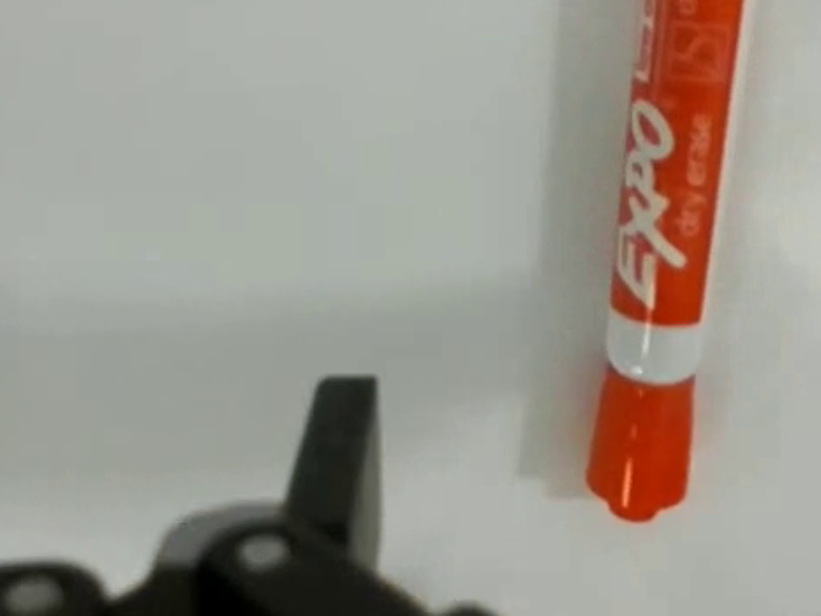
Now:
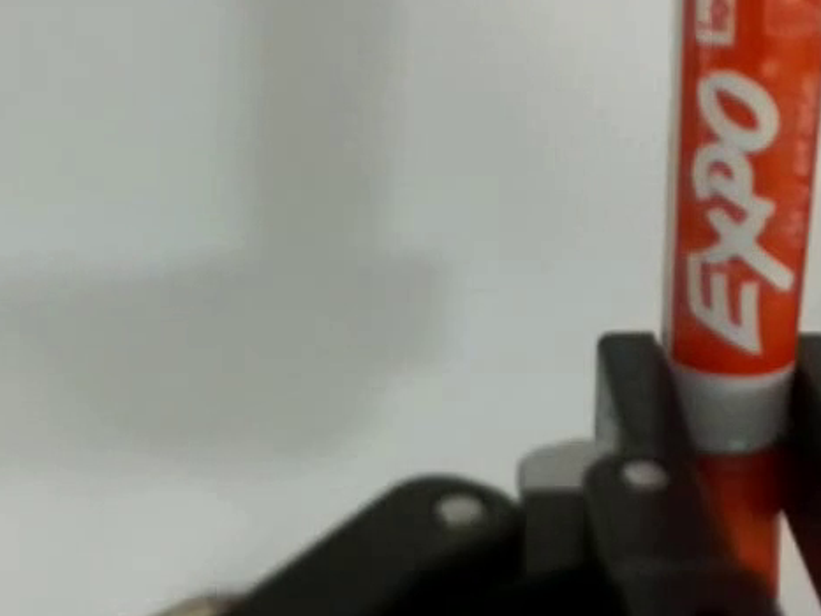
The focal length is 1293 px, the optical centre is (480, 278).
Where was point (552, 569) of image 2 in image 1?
on the gripper
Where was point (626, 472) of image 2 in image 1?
on the gripper
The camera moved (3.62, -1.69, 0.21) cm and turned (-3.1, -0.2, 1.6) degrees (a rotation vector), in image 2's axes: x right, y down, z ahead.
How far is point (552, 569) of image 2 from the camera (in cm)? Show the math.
Same point in image 1: it moves with the camera, so can't triangulate
Estimated depth ≈ 12.0 cm
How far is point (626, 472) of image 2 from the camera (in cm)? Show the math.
Same point in image 1: it moves with the camera, so can't triangulate
Estimated depth ≈ 12.7 cm
